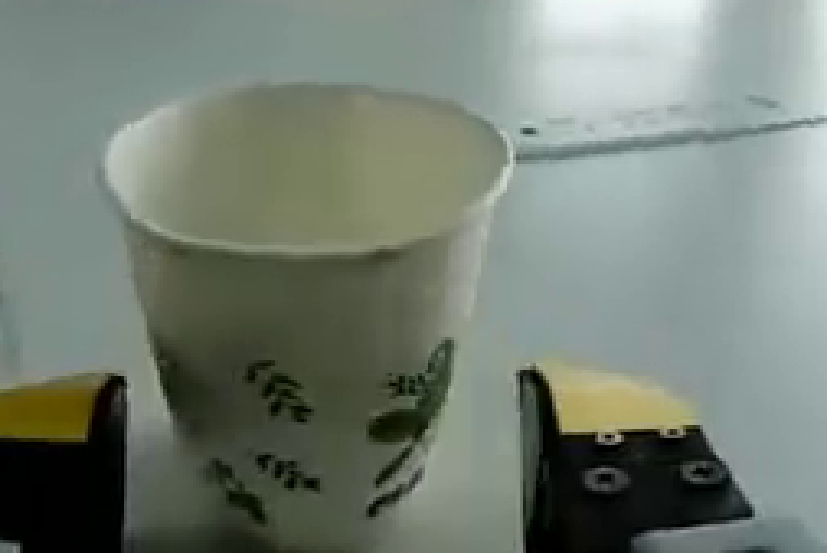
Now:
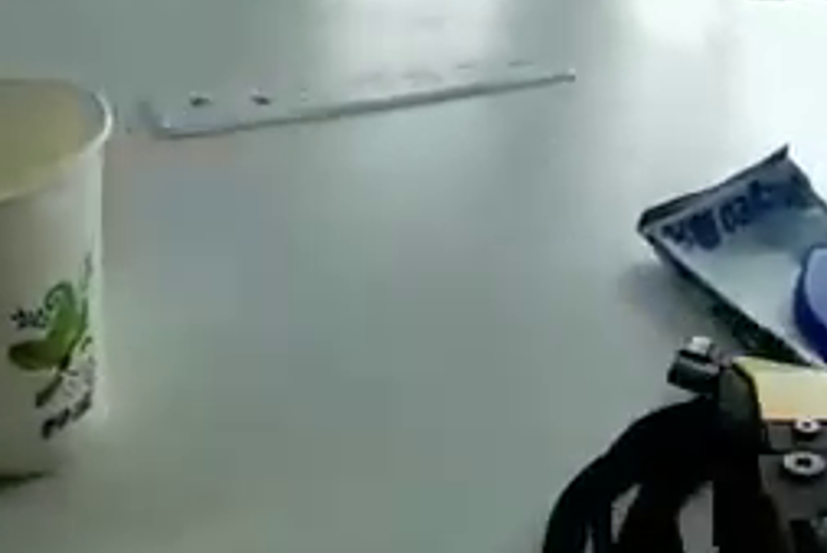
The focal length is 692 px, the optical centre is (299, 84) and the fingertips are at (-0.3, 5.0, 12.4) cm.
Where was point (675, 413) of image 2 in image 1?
out of view
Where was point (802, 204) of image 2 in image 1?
out of view
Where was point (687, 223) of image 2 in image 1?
out of view
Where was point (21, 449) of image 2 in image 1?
[334, 531]
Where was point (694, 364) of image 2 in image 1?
out of view
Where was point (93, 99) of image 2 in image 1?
[480, 122]
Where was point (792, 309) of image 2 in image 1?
out of view
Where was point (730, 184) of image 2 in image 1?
out of view
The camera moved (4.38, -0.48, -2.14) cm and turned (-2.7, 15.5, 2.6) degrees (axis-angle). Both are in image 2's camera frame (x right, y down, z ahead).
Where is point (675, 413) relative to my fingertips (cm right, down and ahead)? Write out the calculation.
In image 1: out of view, so can't triangulate
Estimated depth ≈ 14.2 cm
Right of the camera ≈ 9.5 cm
Down from the camera ≈ 8.3 cm
Offset = (right, down, depth) − fingertips = (9.5, 8.3, 14.2) − (-0.3, 5.0, 12.4) = (9.8, 3.3, 1.8) cm
Between the fingers? no
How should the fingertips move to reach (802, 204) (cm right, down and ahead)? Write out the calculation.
In image 1: out of view, so can't triangulate
Estimated depth ≈ 24.4 cm
Right of the camera ≈ 22.3 cm
Down from the camera ≈ 5.3 cm
Offset = (right, down, depth) − fingertips = (22.3, 5.3, 24.4) − (-0.3, 5.0, 12.4) = (22.6, 0.3, 12.0) cm
Between the fingers? no
